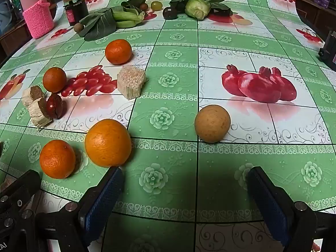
How wide is the tan fruit at column 212, row 123 where the fingers would close on it (m)? Just the number.
Answer: 0.025
Camera-to-tan fruit at column 212, row 123 range (m)? Just the number.
Answer: 0.120
